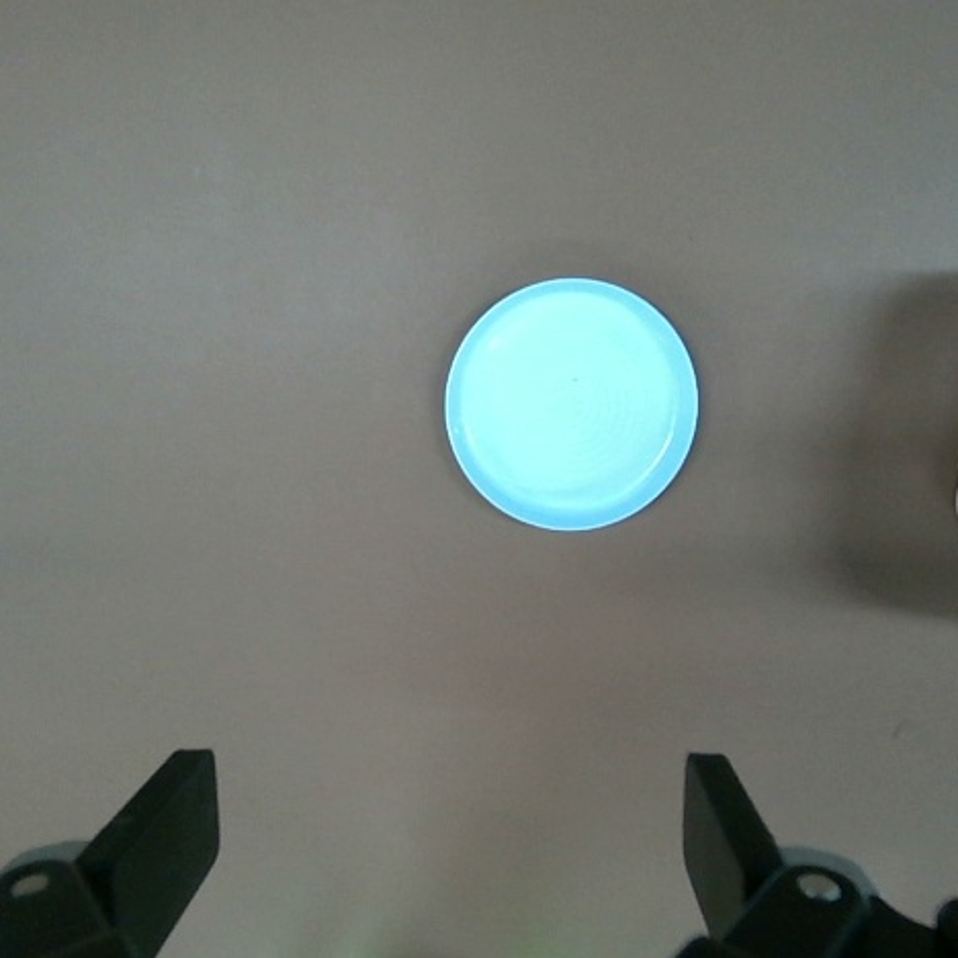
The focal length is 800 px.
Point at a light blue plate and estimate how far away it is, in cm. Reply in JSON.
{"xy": [572, 385], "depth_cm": 59.4}
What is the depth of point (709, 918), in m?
0.133
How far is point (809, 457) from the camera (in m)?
0.600
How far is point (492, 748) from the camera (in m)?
0.660
